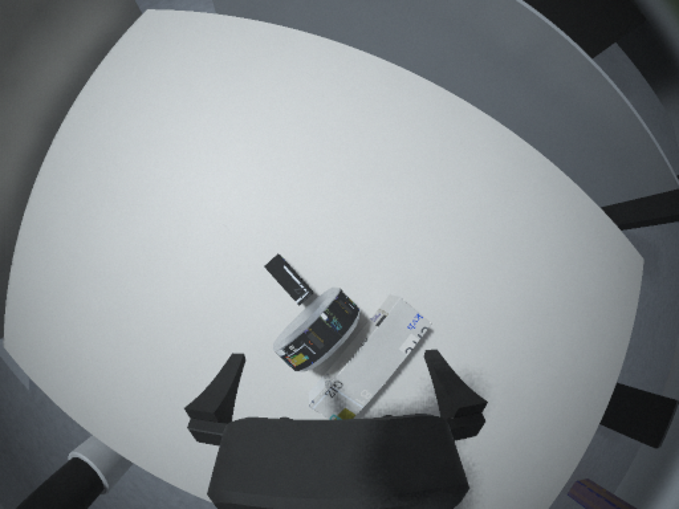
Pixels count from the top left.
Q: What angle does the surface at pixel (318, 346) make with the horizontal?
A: about 5°
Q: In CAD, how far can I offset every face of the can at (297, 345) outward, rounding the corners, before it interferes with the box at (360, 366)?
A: about 1 in
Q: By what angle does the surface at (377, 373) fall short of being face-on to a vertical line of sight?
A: about 0°
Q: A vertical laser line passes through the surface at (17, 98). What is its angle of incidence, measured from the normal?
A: about 90°
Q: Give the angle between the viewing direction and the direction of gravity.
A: about 7°
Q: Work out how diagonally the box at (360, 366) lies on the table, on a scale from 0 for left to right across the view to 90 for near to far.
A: about 51°
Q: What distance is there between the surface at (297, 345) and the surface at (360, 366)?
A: about 3 in
